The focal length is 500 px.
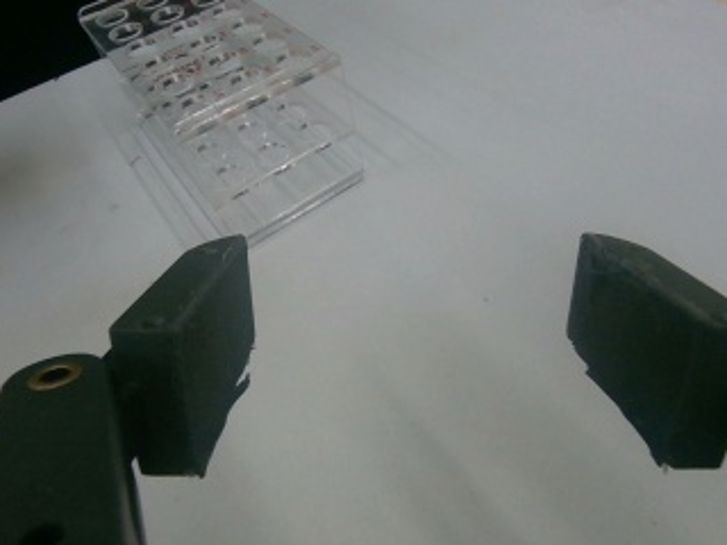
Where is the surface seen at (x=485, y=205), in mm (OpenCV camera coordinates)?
(60, -33, 244)

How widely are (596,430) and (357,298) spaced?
0.11 metres

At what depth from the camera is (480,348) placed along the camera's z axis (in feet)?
0.65

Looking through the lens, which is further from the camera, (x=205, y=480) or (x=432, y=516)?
(x=205, y=480)

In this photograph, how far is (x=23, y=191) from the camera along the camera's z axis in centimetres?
30.8

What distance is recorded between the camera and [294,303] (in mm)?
226

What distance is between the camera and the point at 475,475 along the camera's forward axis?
0.552 ft

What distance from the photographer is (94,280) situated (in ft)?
0.83

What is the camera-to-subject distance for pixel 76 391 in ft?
0.21

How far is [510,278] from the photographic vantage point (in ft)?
0.71

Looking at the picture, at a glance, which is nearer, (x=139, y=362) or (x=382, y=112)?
(x=139, y=362)

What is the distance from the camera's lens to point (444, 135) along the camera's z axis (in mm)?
281

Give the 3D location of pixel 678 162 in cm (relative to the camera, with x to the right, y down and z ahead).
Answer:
(15.7, -5.5, 24.1)

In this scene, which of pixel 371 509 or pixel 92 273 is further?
pixel 92 273

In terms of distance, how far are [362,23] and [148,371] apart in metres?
0.37

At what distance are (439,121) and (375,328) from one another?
0.14 m

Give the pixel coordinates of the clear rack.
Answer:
(226,103)

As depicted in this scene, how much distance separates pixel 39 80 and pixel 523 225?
0.44 meters
